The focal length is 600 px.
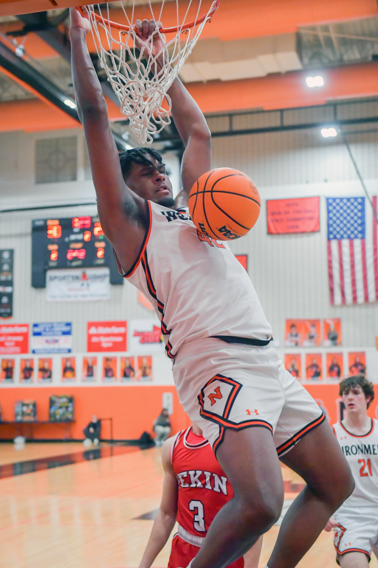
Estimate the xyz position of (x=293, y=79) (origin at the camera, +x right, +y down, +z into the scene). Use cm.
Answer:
(219, -429, 1261)

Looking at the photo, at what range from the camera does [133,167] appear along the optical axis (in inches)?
109

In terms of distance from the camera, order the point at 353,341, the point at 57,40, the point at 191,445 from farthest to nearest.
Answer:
1. the point at 353,341
2. the point at 57,40
3. the point at 191,445

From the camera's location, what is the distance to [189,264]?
7.92 feet

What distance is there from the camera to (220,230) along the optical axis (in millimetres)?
2344

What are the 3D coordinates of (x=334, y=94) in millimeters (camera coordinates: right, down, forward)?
(3031, -3957, 12512)

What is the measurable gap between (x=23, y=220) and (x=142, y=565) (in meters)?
15.4

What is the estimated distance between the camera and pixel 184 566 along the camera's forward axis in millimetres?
3039

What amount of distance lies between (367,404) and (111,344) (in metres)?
12.5

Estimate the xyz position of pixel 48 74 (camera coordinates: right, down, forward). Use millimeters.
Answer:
(-3388, -5060, 14497)

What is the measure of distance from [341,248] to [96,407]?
7.73 m

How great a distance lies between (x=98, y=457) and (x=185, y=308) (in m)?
11.5

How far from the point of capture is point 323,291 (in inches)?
592

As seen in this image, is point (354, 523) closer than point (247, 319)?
No

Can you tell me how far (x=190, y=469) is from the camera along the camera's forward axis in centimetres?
323

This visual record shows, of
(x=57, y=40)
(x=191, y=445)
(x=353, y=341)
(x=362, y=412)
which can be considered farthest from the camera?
(x=353, y=341)

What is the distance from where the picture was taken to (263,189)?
51.8 feet

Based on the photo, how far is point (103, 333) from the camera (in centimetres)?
1643

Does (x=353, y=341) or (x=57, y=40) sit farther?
(x=353, y=341)

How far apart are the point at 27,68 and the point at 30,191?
6.58m

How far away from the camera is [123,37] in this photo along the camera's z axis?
4475mm

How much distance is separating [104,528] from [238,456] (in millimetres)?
5264

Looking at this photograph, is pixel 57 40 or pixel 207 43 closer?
pixel 57 40
